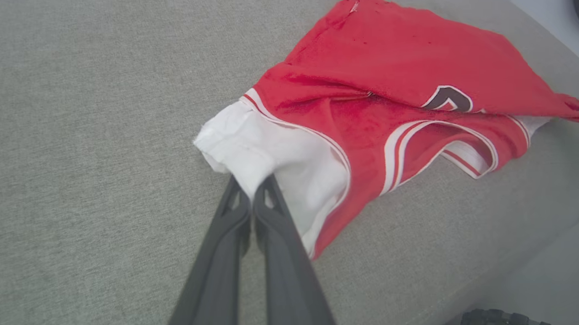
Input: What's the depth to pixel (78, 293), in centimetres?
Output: 15.2
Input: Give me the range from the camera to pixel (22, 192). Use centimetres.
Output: 16.5
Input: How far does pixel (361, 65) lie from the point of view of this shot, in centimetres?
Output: 27.1
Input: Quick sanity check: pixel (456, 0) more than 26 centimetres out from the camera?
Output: Yes
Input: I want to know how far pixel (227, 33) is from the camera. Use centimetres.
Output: 27.8
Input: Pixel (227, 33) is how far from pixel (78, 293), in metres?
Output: 0.260
